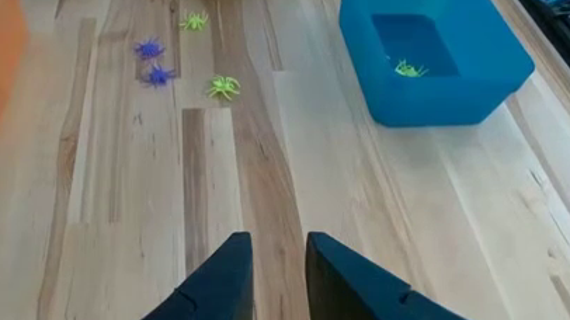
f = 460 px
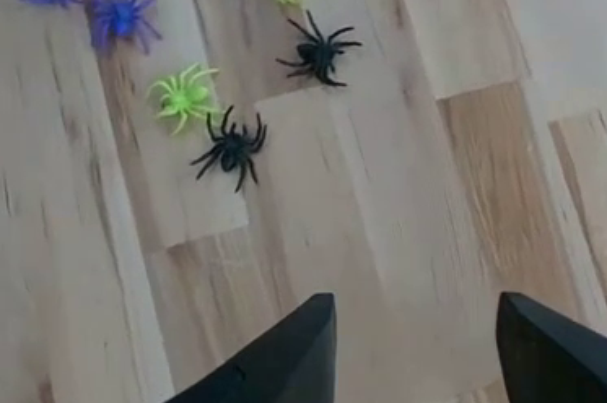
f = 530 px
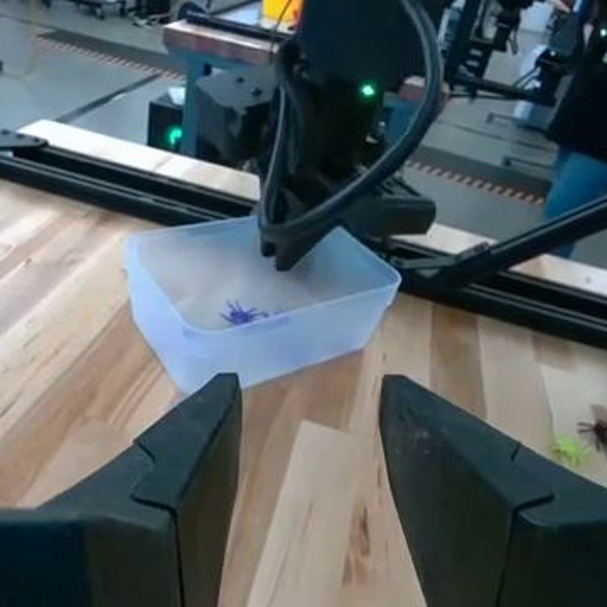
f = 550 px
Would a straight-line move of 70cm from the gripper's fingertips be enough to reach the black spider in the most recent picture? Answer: Yes.
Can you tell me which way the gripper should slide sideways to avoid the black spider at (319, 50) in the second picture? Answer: Right.
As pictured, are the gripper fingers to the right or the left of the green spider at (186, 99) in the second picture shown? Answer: Right.
